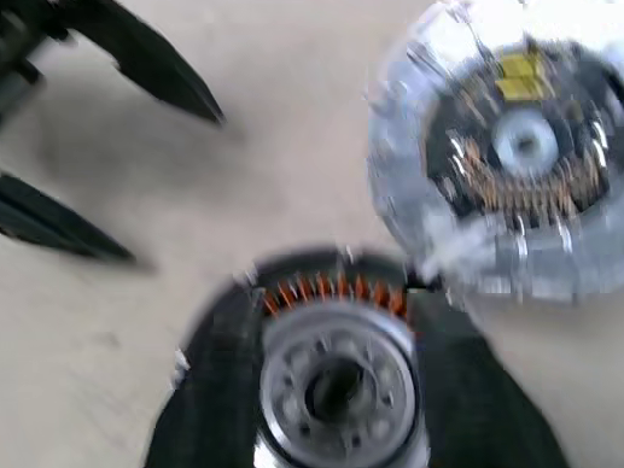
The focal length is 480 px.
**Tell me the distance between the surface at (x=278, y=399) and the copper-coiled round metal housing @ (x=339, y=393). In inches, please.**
0.6 inches

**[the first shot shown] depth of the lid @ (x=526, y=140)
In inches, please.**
5.4 inches

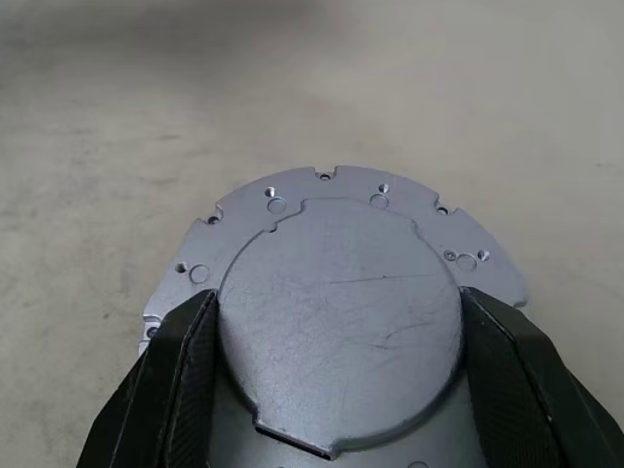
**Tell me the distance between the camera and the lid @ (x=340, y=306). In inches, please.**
4.0 inches

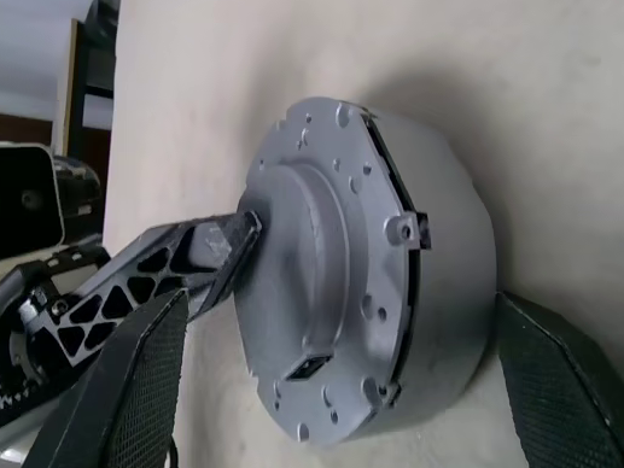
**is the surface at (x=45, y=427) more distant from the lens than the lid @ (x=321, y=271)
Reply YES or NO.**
NO

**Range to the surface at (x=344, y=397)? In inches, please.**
3.9 inches

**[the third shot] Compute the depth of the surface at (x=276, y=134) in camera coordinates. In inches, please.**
5.5 inches

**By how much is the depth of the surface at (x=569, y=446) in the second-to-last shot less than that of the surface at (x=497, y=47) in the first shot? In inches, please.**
2.9 inches

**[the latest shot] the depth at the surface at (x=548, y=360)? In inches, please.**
3.1 inches

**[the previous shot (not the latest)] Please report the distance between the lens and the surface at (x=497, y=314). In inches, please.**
3.6 inches

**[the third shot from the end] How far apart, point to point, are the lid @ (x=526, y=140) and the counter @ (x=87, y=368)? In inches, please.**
5.9 inches

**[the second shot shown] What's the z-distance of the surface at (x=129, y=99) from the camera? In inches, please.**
6.8 inches

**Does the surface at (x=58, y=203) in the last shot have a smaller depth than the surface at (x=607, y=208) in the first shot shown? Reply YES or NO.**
NO

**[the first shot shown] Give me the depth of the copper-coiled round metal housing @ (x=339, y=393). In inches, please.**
5.0 inches

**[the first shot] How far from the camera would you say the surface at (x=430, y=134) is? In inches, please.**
5.7 inches

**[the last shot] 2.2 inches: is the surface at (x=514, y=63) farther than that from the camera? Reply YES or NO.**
YES

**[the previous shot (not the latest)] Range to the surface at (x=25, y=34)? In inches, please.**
7.6 inches

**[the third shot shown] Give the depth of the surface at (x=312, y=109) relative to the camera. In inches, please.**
4.8 inches

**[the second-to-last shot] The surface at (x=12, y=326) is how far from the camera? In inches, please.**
5.0 inches

